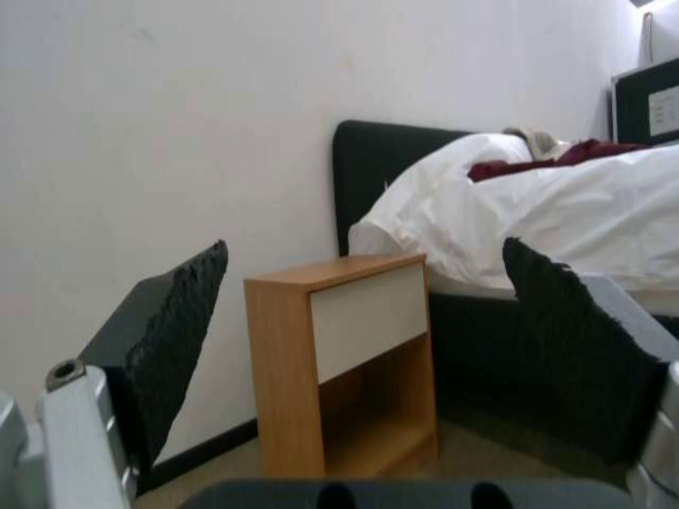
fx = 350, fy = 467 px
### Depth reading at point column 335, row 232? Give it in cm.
137.4

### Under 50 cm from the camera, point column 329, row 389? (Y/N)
N

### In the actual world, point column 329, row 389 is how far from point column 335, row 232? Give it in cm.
48.8

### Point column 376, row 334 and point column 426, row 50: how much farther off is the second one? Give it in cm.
87.6

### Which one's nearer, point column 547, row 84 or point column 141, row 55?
point column 141, row 55

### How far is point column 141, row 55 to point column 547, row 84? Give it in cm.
250.1

